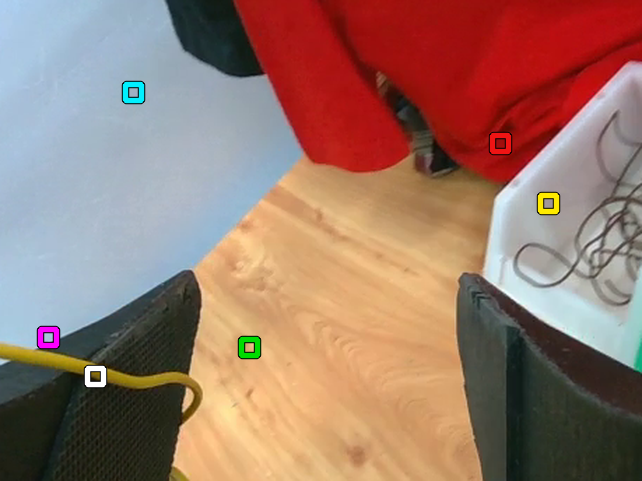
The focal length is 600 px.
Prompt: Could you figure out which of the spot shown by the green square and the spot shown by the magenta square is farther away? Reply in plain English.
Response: Looks like the spot shown by the magenta square.

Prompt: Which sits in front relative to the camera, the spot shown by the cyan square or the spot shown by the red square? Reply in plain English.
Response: Should be the spot shown by the red square.

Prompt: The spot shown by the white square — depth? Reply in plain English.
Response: That's 3.6 inches.

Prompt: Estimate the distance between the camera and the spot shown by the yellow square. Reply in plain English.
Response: I'd estimate 15.7 inches.

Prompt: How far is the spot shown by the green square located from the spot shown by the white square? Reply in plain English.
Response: Looks like 18.6 inches.

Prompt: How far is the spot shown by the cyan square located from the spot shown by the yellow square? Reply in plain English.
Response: About 17.7 inches.

